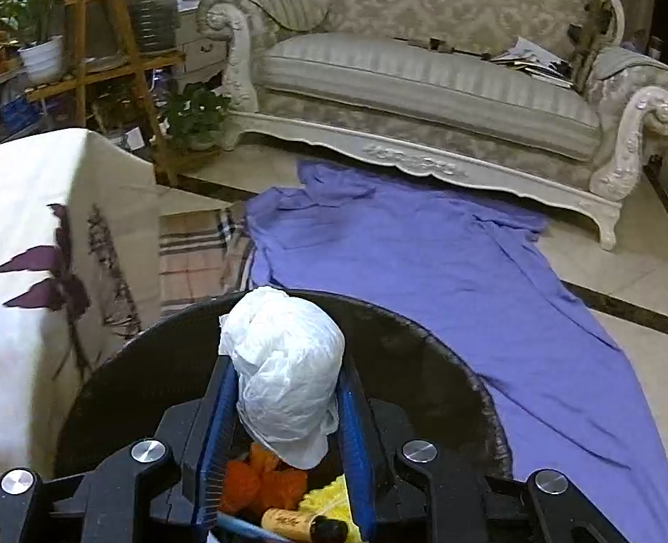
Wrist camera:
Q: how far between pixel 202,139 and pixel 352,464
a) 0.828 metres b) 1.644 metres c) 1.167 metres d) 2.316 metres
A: b) 1.644 metres
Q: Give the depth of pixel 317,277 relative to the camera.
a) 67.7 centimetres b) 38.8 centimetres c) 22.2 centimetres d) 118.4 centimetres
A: d) 118.4 centimetres
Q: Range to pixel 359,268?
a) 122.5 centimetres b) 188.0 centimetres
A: a) 122.5 centimetres
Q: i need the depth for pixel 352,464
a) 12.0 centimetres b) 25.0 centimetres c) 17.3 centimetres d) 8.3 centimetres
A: d) 8.3 centimetres
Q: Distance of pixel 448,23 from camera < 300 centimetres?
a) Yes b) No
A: a) Yes
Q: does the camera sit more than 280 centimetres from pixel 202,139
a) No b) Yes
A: a) No
